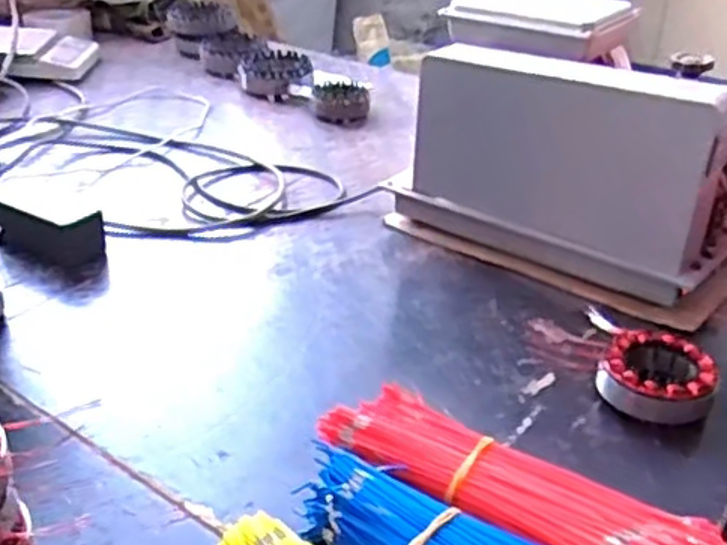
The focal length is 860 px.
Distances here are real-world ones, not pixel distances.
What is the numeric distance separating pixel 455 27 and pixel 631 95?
0.858 ft

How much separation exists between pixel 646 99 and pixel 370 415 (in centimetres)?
35.8

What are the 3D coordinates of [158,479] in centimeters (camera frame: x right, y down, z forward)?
(-14.7, 14.8, 60.7)

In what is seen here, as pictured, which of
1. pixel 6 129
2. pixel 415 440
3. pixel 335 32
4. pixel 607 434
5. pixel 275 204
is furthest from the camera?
pixel 335 32

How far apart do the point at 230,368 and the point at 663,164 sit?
40.8 cm

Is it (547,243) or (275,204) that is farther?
(275,204)

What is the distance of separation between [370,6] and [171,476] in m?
1.994

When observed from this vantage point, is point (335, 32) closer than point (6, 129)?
No

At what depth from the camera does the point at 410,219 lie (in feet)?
3.188

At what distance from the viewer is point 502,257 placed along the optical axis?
90.0cm

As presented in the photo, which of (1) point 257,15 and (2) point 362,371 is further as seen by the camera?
(1) point 257,15

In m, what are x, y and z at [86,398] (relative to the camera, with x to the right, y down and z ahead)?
(-0.227, 0.103, 0.693)

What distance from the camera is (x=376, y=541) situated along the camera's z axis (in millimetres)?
519

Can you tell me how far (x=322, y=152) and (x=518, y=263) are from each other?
366mm

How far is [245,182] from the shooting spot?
105.4 centimetres

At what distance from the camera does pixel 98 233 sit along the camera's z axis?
2.884 ft

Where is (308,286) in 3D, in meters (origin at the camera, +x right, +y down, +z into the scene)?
(-0.055, 0.014, 0.855)

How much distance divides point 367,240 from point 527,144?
0.202 m

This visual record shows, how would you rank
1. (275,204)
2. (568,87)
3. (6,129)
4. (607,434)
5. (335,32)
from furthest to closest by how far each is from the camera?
(335,32) → (6,129) → (275,204) → (568,87) → (607,434)

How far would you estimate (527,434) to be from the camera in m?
0.666

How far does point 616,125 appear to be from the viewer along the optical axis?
77.0 centimetres

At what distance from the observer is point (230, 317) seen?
0.810m

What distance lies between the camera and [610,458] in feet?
2.104
